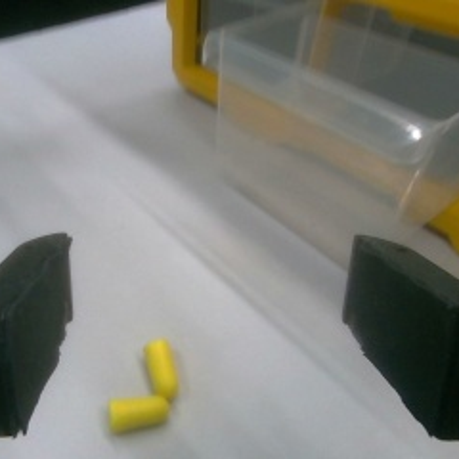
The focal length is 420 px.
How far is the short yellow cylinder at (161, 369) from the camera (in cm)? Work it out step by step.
Physical span ≈ 2.4 cm
Opposite edges: (155, 342), (169, 399)
Span in pixels = √((169 - 155)² + (399 - 342)²) = 59 px
Distance from the camera = focal length · physical span / span in pixels = 420 · 2.4 / 59 = 17.1 cm
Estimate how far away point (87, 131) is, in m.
0.335
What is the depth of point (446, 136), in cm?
14.6
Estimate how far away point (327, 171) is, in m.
0.194
